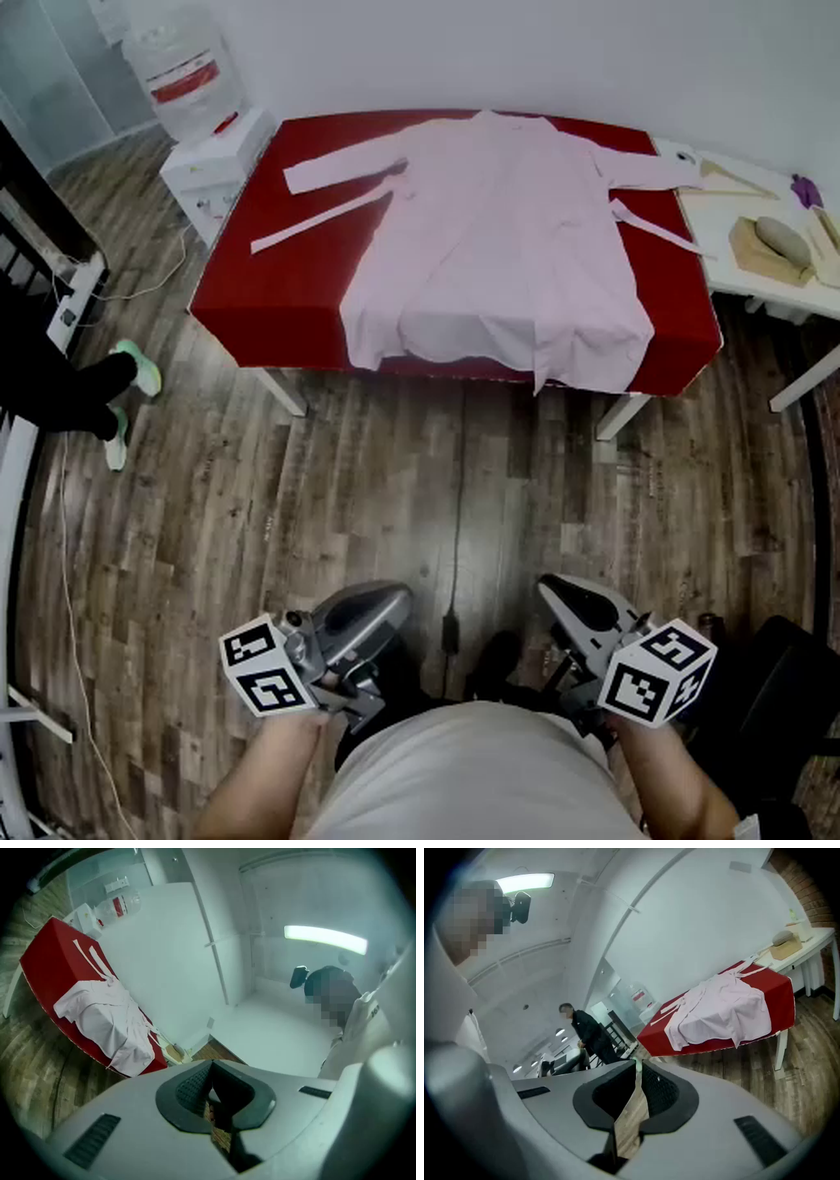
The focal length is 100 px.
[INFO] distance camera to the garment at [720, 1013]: 0.405 meters
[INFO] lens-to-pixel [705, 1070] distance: 0.868 meters
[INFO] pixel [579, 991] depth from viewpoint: 2.978 meters
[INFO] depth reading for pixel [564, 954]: 2.237 meters
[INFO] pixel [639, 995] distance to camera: 1.397 meters
